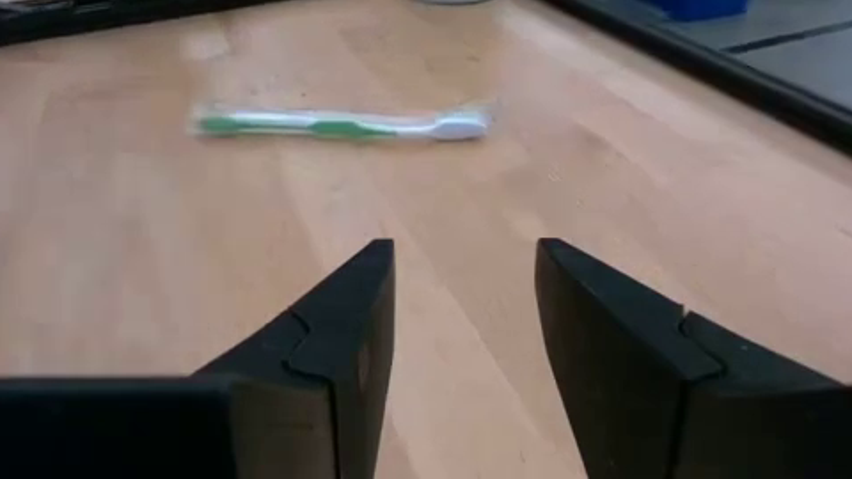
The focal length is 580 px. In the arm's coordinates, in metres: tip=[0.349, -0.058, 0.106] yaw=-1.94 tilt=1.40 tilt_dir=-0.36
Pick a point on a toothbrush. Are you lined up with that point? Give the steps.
Toothbrush: pixel (455, 125)
Where the gripper would land if lowered vertically: below the image
Offset right in the image ≈ 0.012 m
Offset up in the image ≈ 0.237 m
Image right, in the arm's axes = (cos(yaw), sin(yaw)) = (cos(-1.94), sin(-1.94)) = (-0.361, -0.933)
Image up, in the arm's axes = (-sin(yaw), cos(yaw)) = (0.933, -0.361)
Move = offset right · image right + offset up · image up = 0.012 · (-0.361, -0.933) + 0.237 · (0.933, -0.361) = (0.217, -0.097) m
Target = tip + move = (0.349, -0.058) + (0.217, -0.097) = (0.566, -0.155) m
Distance to move = √(0.217² + (-0.097)²) = 0.238 m
Lined up (within 0.02 m)? 0.238 ≥ 0.02, so no
